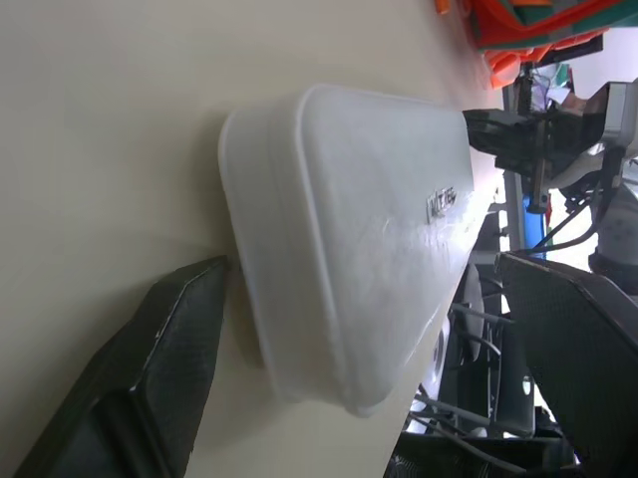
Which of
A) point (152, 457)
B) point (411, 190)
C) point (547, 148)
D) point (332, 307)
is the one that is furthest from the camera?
point (547, 148)

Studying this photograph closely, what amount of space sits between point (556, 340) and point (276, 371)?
62 mm

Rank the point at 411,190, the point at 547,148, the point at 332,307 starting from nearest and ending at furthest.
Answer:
the point at 332,307 → the point at 411,190 → the point at 547,148

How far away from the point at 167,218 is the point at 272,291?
0.029 metres

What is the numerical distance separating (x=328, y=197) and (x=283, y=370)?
0.145ft

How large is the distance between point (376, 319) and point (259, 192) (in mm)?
40

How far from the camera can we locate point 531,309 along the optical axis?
0.086 metres

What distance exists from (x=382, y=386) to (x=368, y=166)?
0.053 meters

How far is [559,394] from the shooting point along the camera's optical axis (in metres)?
0.074

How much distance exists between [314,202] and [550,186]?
326mm

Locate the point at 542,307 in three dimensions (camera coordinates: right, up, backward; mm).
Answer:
(47, -14, -82)

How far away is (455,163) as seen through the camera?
0.184 meters

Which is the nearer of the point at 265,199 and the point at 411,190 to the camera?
the point at 265,199

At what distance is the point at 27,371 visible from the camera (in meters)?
0.068

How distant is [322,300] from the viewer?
0.083 m

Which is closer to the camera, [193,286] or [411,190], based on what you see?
[193,286]

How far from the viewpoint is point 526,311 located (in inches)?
3.46

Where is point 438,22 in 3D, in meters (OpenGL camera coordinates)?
(0.093, 0.171, -0.303)

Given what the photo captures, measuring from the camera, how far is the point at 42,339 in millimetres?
70

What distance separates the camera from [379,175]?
103 millimetres

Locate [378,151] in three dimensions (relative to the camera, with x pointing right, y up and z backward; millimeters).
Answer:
(16, 24, -105)

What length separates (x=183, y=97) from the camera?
0.304ft

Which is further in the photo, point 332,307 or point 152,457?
point 332,307
